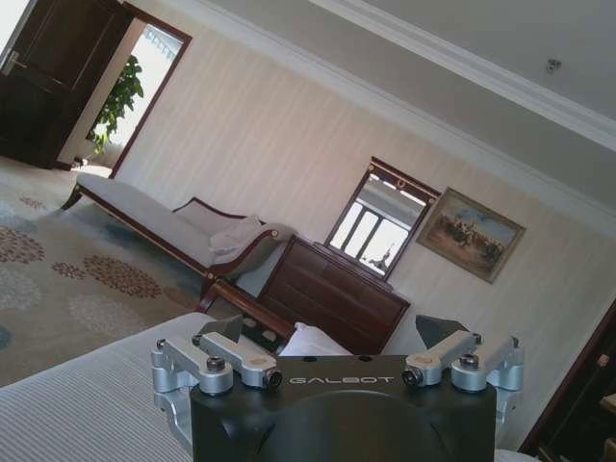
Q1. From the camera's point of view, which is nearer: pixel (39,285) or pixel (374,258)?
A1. pixel (39,285)

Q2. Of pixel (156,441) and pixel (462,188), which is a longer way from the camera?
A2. pixel (462,188)

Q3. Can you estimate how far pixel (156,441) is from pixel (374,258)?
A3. approx. 9.7 feet

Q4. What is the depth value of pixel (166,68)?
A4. approx. 14.9 feet

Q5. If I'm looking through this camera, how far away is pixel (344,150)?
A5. approx. 12.3 feet

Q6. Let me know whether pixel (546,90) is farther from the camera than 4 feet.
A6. yes

